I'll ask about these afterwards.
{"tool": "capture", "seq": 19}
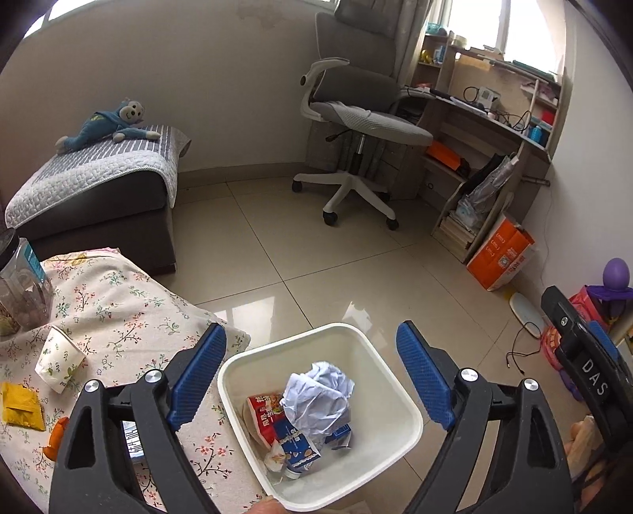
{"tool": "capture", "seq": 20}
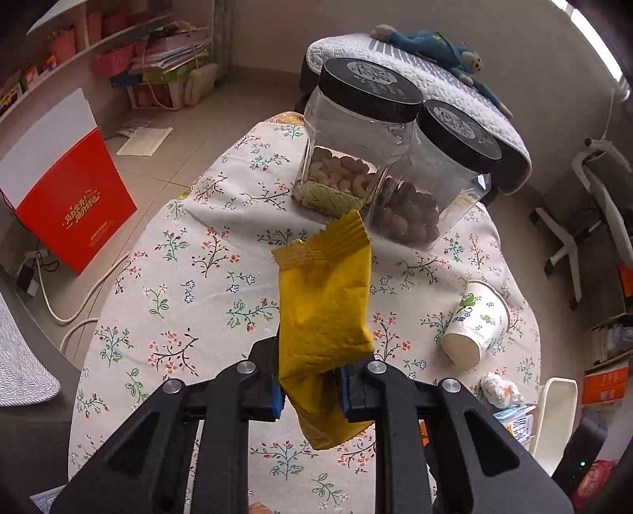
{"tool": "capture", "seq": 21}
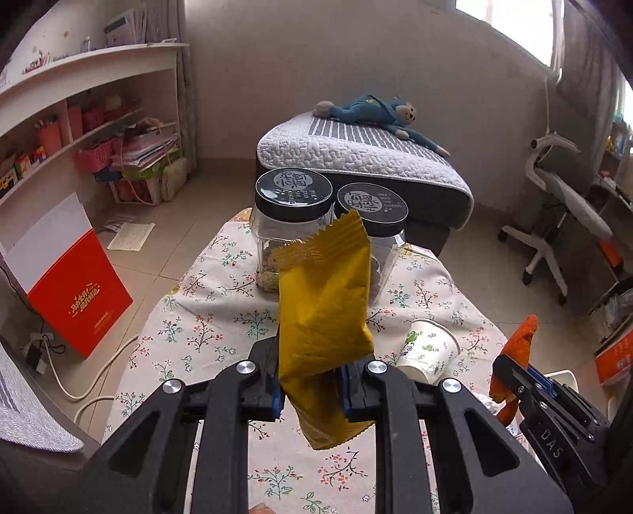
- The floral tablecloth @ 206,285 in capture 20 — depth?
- around 22.3 centimeters
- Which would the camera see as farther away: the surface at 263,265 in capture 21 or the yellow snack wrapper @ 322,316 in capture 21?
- the surface at 263,265 in capture 21
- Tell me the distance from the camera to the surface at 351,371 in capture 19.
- around 37.6 centimeters
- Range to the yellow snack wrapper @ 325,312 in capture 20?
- around 6.9 centimeters
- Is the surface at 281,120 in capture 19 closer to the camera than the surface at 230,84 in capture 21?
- no
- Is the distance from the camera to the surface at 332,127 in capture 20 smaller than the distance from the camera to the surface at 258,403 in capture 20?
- no
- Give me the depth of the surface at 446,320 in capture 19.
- around 75.4 centimeters
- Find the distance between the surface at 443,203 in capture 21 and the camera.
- around 52.9 centimeters
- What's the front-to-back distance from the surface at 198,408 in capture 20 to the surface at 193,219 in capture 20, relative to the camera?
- around 19.0 centimeters
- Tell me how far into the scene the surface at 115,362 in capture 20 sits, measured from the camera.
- around 16.6 centimeters
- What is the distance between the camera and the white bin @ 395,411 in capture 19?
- around 29.2 centimeters
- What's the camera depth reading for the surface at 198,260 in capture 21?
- around 40.4 centimeters
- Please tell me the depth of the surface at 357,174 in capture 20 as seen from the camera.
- around 22.3 centimeters
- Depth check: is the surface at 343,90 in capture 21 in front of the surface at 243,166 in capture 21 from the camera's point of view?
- yes
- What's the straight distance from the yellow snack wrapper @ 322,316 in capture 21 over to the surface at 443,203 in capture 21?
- around 58.6 centimeters
